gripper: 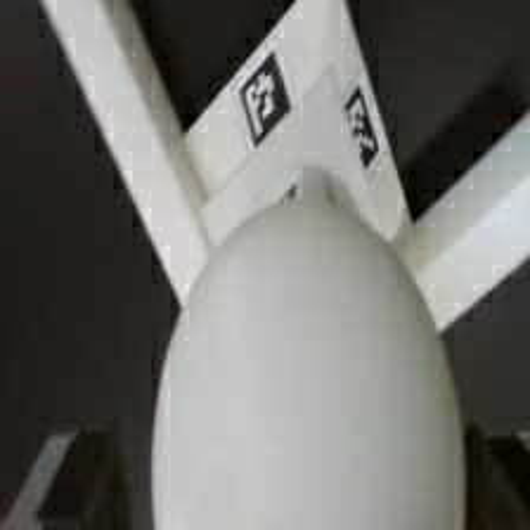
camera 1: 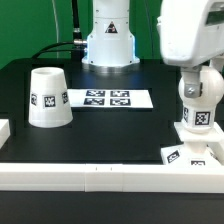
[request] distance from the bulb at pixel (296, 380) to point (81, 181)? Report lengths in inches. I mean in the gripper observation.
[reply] 7.1
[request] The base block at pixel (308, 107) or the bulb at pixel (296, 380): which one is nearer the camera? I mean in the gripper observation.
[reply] bulb
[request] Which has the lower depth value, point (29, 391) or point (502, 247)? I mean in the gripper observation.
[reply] point (502, 247)
